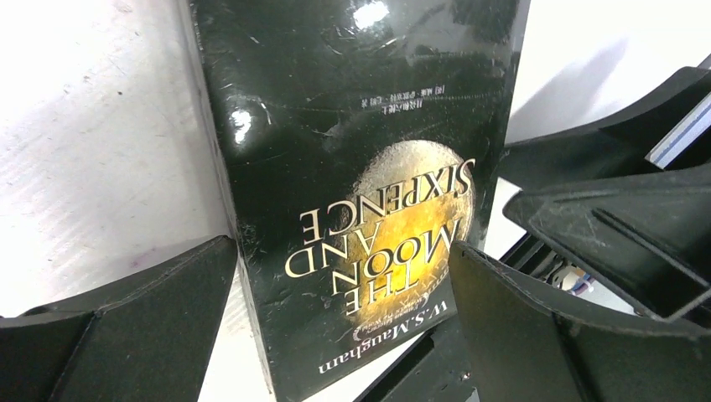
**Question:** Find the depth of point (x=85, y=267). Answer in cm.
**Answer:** Roughly 12.7 cm.

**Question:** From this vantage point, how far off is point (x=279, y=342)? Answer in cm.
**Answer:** Roughly 16.9 cm.

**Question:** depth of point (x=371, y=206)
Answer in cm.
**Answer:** Roughly 16.2 cm.

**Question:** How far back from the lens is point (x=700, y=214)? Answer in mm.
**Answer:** Roughly 144 mm.

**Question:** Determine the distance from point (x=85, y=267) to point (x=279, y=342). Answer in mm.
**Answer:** Roughly 84 mm.

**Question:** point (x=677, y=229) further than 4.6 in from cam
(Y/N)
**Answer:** Y.

